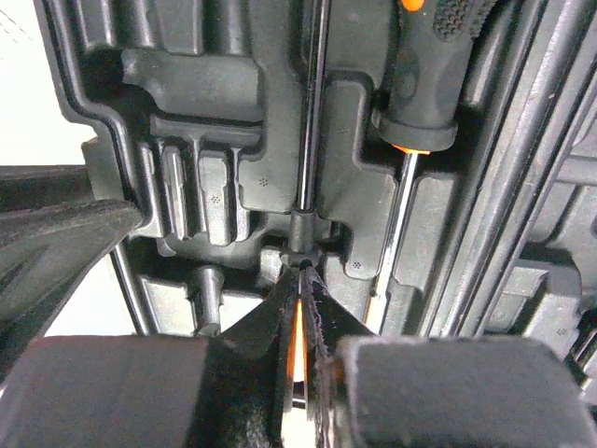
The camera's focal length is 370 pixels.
depth check: the spot at pixel (198, 77) vs the black-and-orange handle located at (424, 83), which is farther
A. the black-and-orange handle located at (424, 83) B. the spot at pixel (198, 77)
-> B
Is it the case that the spot at pixel (254, 231) is closer to the camera than the slim screwdriver located at (312, 113)?
A. Yes B. No
-> B
is the spot at pixel (525, 38) nearer to camera compared to the spot at pixel (231, 110)
A. No B. Yes
-> B
Depth reading at the spot at pixel (503, 118)?
A. 10cm B. 18cm
-> A
How far does the spot at pixel (558, 189) lie from the point of view of this shot?
A. 12cm B. 6cm
-> A
need distance the black-and-orange handle located at (424, 83) to the slim screwdriver located at (312, 113)
A. 3cm B. 5cm
-> A
distance from camera to the spot at pixel (167, 189)?
A. 7cm B. 2cm C. 14cm D. 4cm
-> C
Determine the distance from the spot at pixel (503, 118) to the spot at pixel (198, 77).
A. 5cm B. 2cm C. 10cm
-> C
